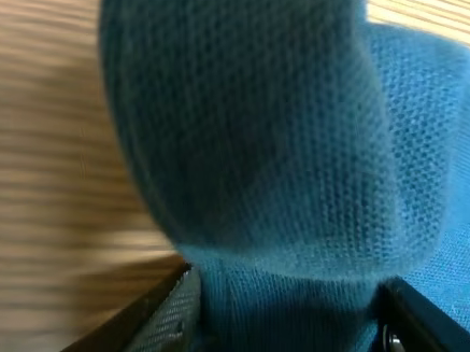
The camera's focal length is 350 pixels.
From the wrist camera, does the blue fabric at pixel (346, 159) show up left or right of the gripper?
right
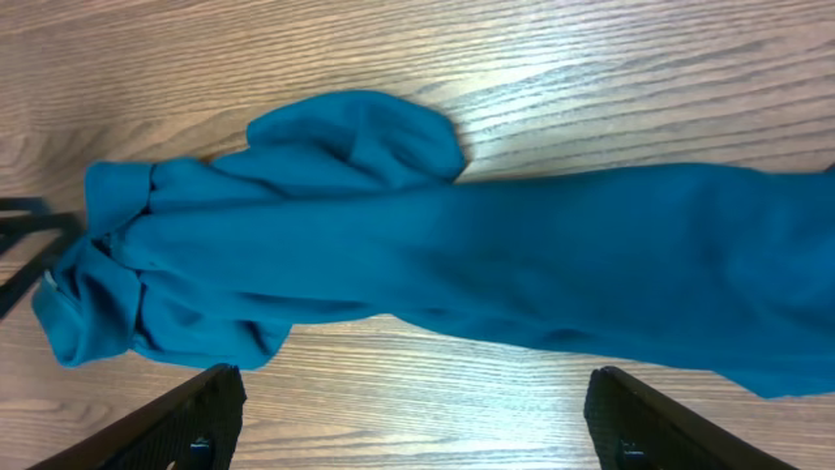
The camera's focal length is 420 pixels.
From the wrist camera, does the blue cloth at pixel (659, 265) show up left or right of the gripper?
right
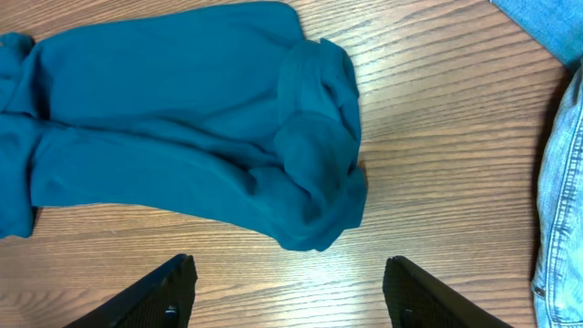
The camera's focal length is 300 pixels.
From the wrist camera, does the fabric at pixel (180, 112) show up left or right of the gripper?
left
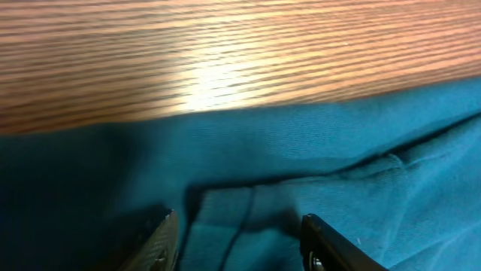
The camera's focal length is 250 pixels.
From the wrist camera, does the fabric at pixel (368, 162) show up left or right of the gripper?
right
